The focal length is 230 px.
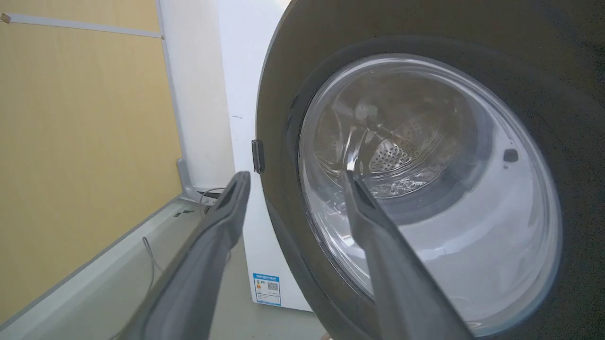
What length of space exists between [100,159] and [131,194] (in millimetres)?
182

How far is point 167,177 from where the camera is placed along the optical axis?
3.313 ft

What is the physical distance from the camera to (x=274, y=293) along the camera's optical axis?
1.941 ft

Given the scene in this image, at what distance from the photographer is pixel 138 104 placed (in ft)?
2.713

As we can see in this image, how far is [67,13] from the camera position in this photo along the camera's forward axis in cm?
56.6

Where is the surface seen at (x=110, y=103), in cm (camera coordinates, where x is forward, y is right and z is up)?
(72.4, -61.2, 19.6)

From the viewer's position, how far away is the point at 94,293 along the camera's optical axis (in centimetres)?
69.4

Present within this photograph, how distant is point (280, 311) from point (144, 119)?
0.822 meters

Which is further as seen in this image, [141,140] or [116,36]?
[141,140]

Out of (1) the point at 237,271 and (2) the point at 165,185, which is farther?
(2) the point at 165,185

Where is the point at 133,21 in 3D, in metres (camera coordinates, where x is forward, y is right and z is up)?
(0.759, -0.567, 0.490)

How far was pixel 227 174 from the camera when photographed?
1.106 m

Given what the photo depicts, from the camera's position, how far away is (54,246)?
0.607 metres

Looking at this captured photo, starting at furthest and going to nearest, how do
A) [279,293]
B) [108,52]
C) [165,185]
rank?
[165,185], [108,52], [279,293]

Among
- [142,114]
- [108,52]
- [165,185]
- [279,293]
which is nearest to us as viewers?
[279,293]

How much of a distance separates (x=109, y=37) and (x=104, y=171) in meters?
0.424

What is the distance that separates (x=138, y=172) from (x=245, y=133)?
0.677 m

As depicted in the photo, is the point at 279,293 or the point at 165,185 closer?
the point at 279,293

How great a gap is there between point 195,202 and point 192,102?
1.574ft

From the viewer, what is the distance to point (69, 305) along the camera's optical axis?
0.650 meters

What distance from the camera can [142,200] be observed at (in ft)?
2.932

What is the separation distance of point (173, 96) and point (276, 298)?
90.1cm

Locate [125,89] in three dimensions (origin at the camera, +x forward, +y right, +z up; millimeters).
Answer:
(771, -595, 258)
